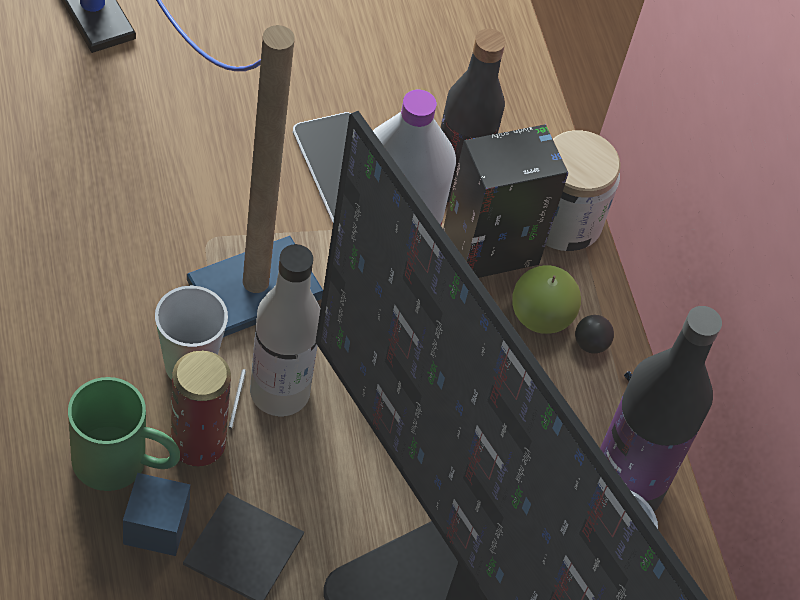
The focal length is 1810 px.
Please tell me the depth of the spot at (636, 257) as seen from the camera. -> approximately 261 centimetres
Please tell me the depth of the can seen at (200, 407) as seen from the camera. -> approximately 164 centimetres
Please tell me the depth of the bottle seen at (663, 410) as seen from the camera. -> approximately 160 centimetres
Please tell me the depth of the cup seen at (189, 323) as seen from the camera. -> approximately 179 centimetres
Please tell me the depth of the tile seen at (243, 548) as seen from the camera. -> approximately 169 centimetres
